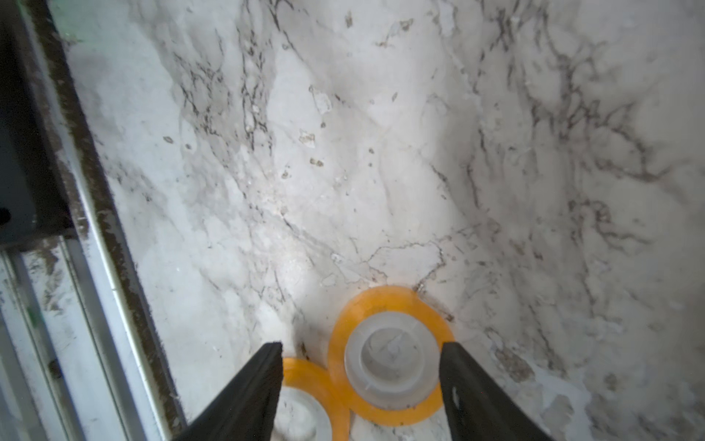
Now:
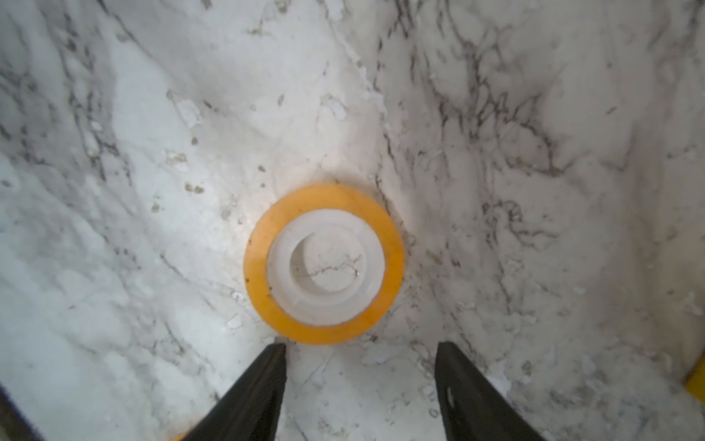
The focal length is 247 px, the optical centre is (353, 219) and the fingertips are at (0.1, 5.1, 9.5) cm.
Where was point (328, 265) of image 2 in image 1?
[416, 241]
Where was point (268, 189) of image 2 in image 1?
[374, 168]
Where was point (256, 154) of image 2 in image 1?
[368, 138]
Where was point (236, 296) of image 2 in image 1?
[334, 257]
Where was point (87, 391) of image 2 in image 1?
[206, 320]
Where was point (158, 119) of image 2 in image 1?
[299, 106]
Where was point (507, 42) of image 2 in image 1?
[601, 56]
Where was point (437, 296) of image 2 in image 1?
[516, 286]
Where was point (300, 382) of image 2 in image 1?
[377, 348]
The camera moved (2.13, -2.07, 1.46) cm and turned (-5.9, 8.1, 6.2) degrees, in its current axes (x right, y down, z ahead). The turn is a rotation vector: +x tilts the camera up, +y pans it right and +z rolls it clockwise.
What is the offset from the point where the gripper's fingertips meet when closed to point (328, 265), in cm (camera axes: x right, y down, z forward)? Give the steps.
Match in image 1: (416, 241)
Lens distortion: small
With the camera's turn undone = (416, 241) rotated by (5.9, -8.1, -6.2) degrees = (380, 210)
Disparity in y = 210 - 265 = -55 px
Pixels from centre = 210 - 219 = -9 px
Depth = (focal length · move down - pixels from centre · move ahead) / disparity = (247 · (-2.07) - (-9) · 1.46) / (-55) = (-511.29 - (-13.14)) / (-55) = -498.15 / (-55) = 9.1 cm
Right of the camera = (x - centre x) · depth / focal length = (328 - 353) · 9.1 / 247 = -0.9 cm
Down from the camera = (y - centre y) · depth / focal length = (265 - 219) · 9.1 / 247 = 1.7 cm
Offset = (right, down, depth) - fingertips = (-0.9, 1.7, 9.1) - (0.1, 5.1, 9.5) = (-1.0, -3.4, -0.4) cm
Would the fingertips close on that exact spot? no
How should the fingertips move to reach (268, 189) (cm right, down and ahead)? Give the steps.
Match in image 1: (374, 168)
Lens distortion: small
With the camera's turn undone = (374, 168) rotated by (5.9, -8.1, -6.2) degrees = (332, 141)
Disparity in x = 332 - 268 = 64 px
Pixels from centre = 332 - 353 = -21 px
Depth = (focal length · move right - pixels from centre · move ahead) / disparity = (247 · 2.13 - (-21) · 1.46) / 64 = (526.11 - (-30.66)) / 64 = 556.77 / 64 = 8.7 cm
Right of the camera = (x - centre x) · depth / focal length = (268 - 353) · 8.7 / 247 = -3.0 cm
Down from the camera = (y - centre y) · depth / focal length = (189 - 219) · 8.7 / 247 = -1.1 cm
Offset = (right, down, depth) - fingertips = (-3.0, -1.1, 8.7) - (0.1, 5.1, 9.5) = (-3.1, -6.2, -0.8) cm
Would the fingertips close on that exact spot? no
